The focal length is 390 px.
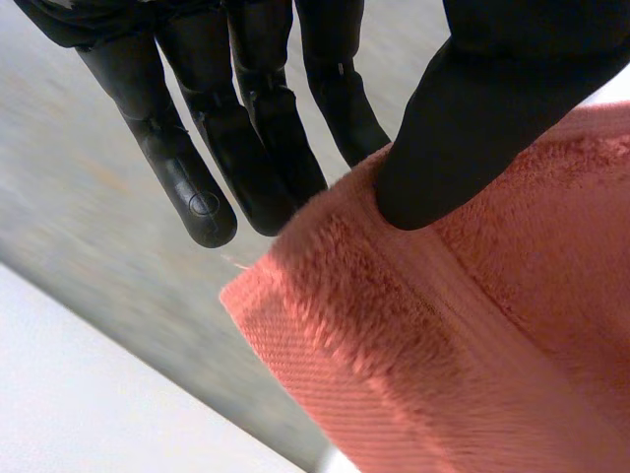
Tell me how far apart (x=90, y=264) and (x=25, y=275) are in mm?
109

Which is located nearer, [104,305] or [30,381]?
[30,381]

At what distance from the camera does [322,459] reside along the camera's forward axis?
0.688 m

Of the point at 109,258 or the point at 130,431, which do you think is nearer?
the point at 130,431

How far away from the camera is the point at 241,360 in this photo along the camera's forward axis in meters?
0.675

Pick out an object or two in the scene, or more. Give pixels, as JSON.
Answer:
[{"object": "towel", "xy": [413, 334]}]

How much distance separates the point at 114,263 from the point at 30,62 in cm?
35.7

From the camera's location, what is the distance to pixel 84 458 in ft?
1.558

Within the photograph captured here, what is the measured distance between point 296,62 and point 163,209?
0.336 meters

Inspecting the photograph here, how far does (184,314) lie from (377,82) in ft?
1.707

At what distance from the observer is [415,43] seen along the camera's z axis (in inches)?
26.03

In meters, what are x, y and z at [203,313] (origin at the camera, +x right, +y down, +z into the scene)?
(-0.195, 0.128, 0.667)

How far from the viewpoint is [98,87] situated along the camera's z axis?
2.096 feet

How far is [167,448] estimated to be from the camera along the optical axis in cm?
55.2

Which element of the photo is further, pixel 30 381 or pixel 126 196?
pixel 126 196

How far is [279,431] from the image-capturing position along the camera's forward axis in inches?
26.96

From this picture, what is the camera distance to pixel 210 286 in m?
0.665

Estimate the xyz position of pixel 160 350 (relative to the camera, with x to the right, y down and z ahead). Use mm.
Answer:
(-269, 192, 667)
